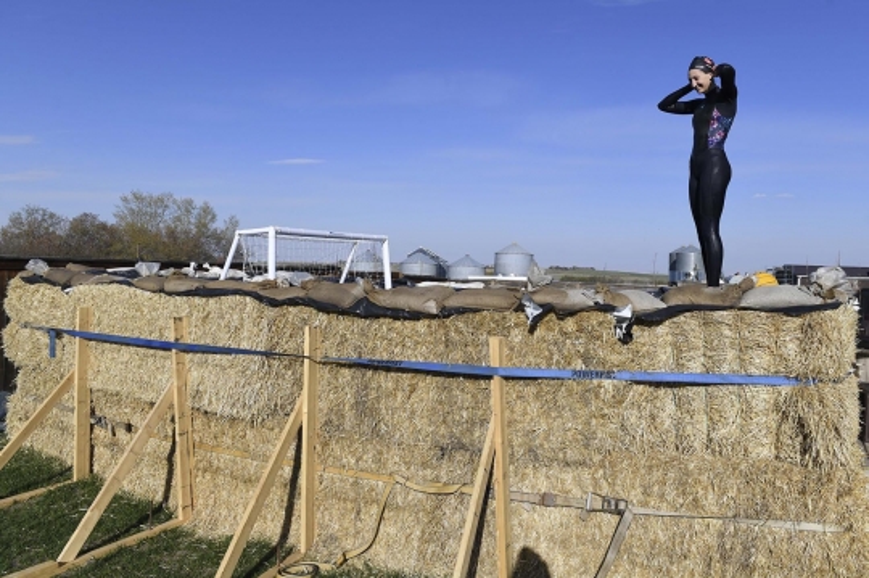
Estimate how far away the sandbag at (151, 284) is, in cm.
790.6
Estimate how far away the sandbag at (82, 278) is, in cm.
895.3
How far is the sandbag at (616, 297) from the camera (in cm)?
533.2
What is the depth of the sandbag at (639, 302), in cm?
526.6
